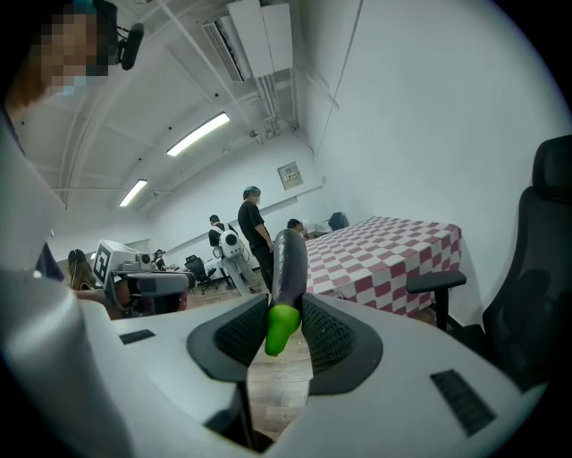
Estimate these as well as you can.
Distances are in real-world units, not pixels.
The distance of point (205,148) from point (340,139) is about 2.9 meters.
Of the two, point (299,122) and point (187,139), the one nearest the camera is point (187,139).
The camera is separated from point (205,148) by 2.6 meters.
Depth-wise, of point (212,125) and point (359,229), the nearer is point (359,229).
